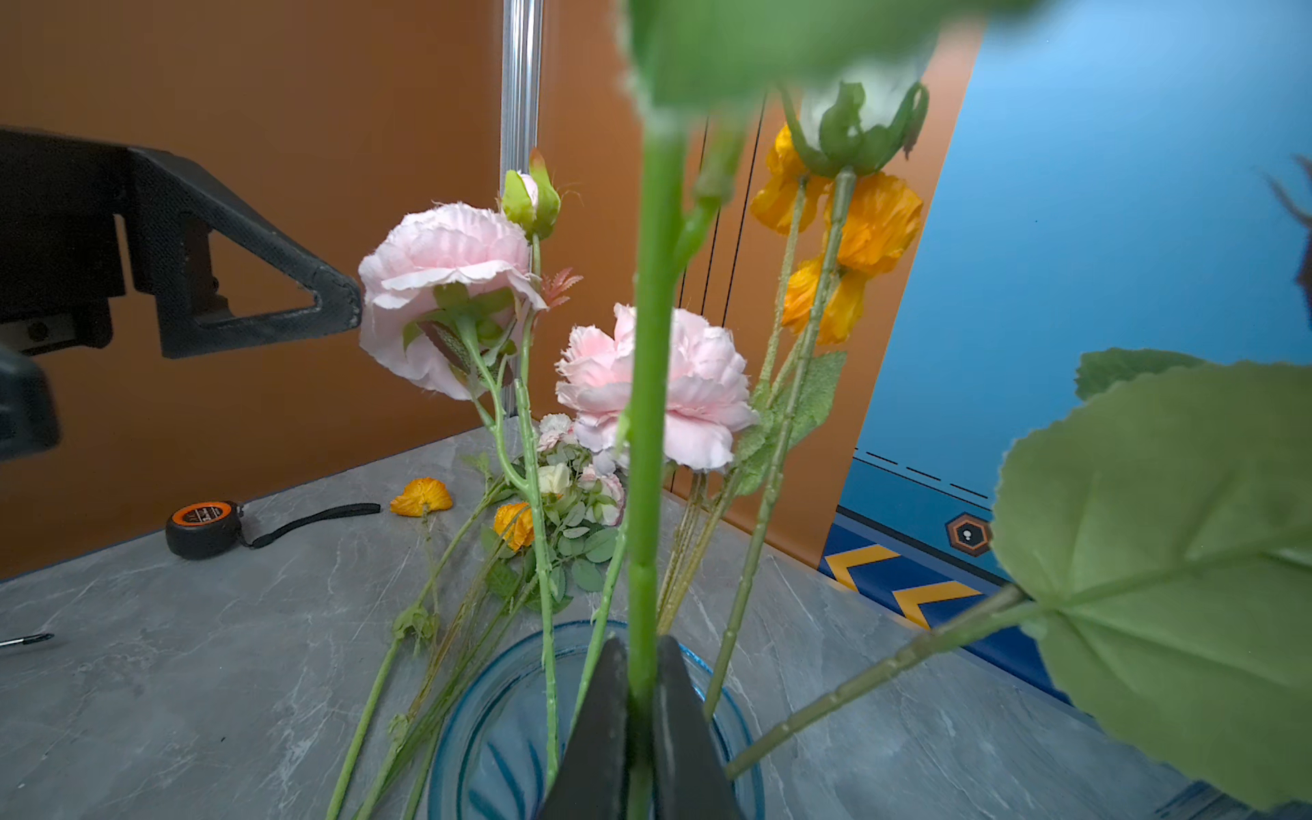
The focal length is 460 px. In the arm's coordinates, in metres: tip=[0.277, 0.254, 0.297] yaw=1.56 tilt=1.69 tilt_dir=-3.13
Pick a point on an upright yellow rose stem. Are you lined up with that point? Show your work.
Upright yellow rose stem: at (650, 356)
Spot straight below the gripper: (634, 659)
Gap right in the picture ≈ -0.006 m, ignoring height (the point only appears right of the landing spot because of the viewpoint)
Gap up in the picture ≈ -0.012 m, ignoring height (the point only appears above the landing spot because of the viewpoint)
Picture right, in the arm's axes = (cos(yaw), sin(yaw)) = (cos(1.56), sin(1.56)) = (0.011, 1.000)
Picture up, in the arm's axes = (-sin(yaw), cos(yaw)) = (-1.000, 0.011)
Move = gap right × picture right + gap up × picture up = -0.006 × (0.011, 1.000) + (-0.012) × (-1.000, 0.011) = (0.012, -0.006) m
Goal = tip + move = (0.277, 0.254) + (0.012, -0.006) = (0.289, 0.248) m
Distance to move = √(0.012² + (-0.006)²) = 0.013 m
Lined up (within 0.02 m)? 0.013 < 0.02, so yes
